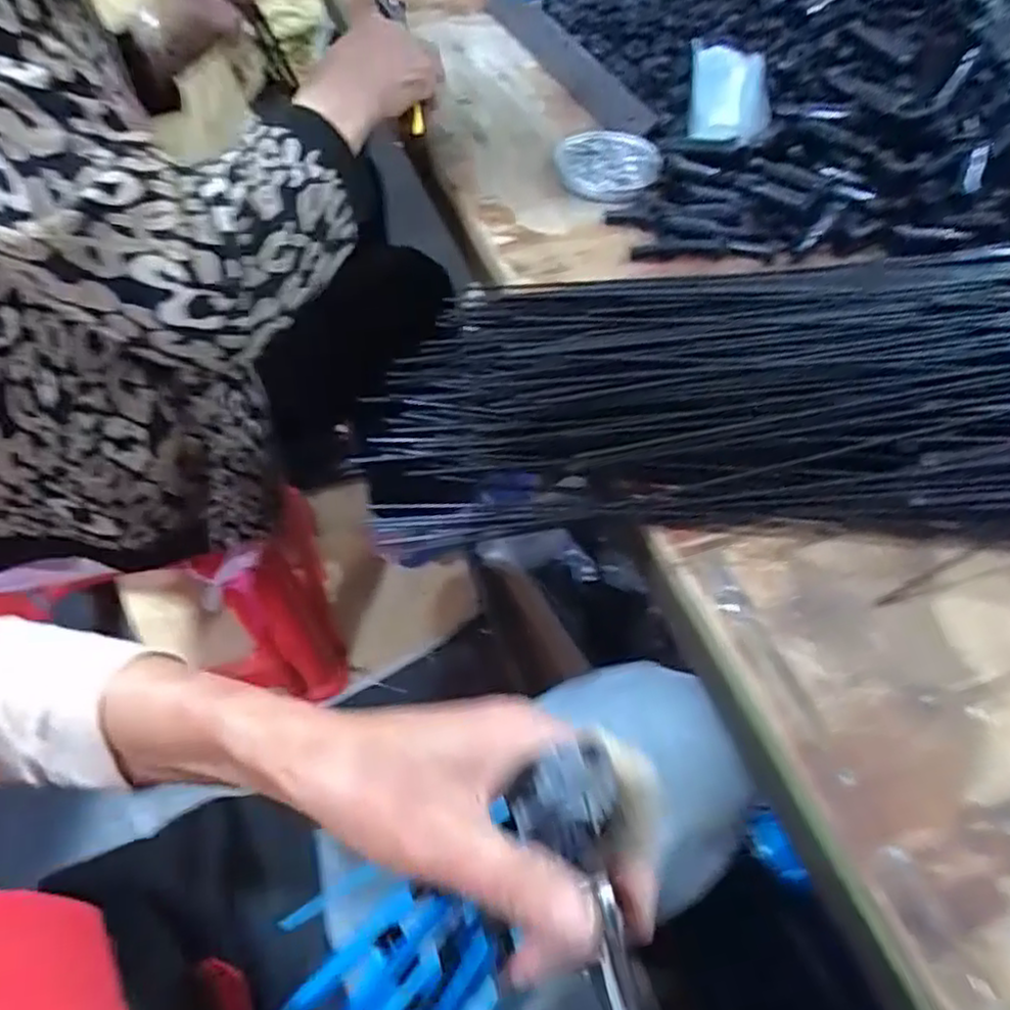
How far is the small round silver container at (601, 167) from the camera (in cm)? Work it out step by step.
Edge pixels: (555, 164), (662, 164)
Actual span ~ 9.4 cm
Apparent span = 662 - 555 = 107 px
Focal length ~ 720 px
Depth = focal length * actual span / apparent span = 720 * 9.4 / 107 = 63.3 cm
